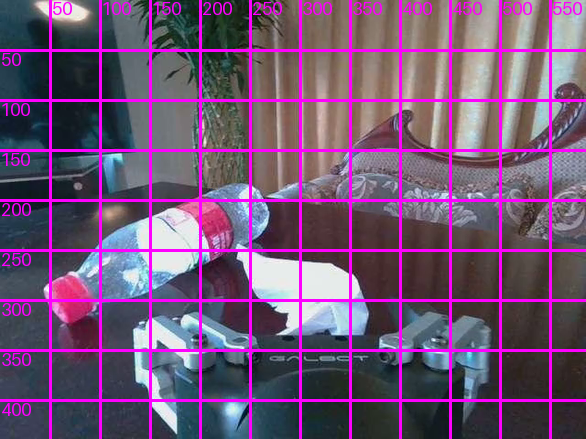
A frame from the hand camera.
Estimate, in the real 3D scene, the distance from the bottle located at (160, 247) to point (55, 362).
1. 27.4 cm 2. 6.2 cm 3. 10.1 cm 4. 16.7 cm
3. 10.1 cm
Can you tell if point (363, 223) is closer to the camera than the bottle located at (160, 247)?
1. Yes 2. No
2. No
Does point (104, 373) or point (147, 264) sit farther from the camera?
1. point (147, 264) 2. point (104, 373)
1. point (147, 264)
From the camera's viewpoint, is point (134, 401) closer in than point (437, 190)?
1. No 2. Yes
2. Yes
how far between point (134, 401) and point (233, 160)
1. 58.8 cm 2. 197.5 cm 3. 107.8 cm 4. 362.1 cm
2. 197.5 cm
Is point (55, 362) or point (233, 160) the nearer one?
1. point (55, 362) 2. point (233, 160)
1. point (55, 362)
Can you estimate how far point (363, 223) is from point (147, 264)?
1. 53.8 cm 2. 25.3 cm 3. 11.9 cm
2. 25.3 cm
